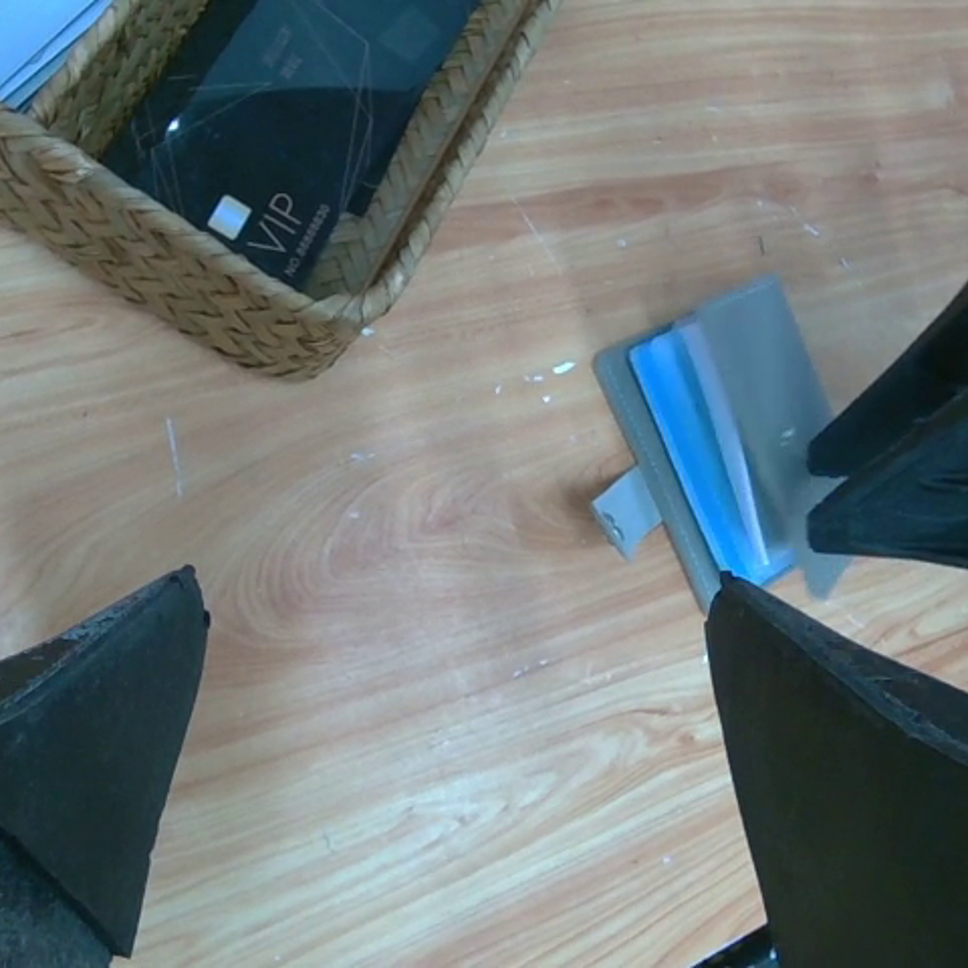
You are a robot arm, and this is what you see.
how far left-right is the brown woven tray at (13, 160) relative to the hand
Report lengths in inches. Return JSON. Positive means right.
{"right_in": -4.0}
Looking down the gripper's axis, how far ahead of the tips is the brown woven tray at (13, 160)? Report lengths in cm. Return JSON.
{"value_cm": 10.0}
